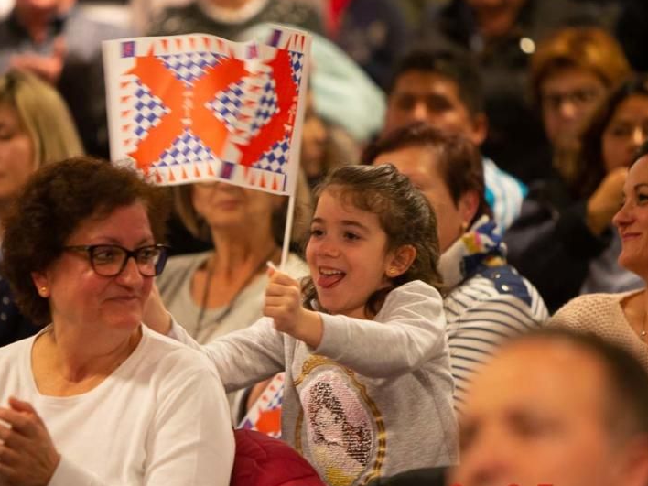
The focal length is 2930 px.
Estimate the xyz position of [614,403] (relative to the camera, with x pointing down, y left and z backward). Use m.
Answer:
(0.19, -0.34, -3.43)

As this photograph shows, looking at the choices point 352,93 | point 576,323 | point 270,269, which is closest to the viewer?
point 270,269

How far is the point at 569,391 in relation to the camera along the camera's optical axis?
3427mm

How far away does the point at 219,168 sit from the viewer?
6344 millimetres

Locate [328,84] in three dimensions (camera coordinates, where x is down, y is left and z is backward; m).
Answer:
(-0.59, -0.02, -10.98)

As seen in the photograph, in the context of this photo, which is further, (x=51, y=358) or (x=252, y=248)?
(x=252, y=248)

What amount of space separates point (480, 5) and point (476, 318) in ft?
15.4

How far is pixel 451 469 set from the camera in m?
4.87

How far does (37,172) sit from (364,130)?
5524mm

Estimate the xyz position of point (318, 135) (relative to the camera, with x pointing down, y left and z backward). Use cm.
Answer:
(-35, 2, -945)

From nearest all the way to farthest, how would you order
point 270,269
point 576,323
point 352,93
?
point 270,269, point 576,323, point 352,93

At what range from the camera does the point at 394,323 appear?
18.4 feet

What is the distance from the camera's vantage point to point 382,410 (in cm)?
576

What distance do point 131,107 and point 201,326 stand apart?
54.1 inches

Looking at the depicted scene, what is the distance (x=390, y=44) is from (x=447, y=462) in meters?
6.54

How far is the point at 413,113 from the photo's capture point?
32.0 feet

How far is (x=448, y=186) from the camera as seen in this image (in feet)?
23.6

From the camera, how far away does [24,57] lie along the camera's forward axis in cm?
1117

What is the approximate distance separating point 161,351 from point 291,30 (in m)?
1.05

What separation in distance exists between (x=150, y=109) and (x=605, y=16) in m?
5.35

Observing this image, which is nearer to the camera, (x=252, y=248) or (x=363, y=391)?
(x=363, y=391)

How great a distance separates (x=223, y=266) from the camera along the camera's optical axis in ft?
26.3

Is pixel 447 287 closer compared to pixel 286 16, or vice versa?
pixel 447 287
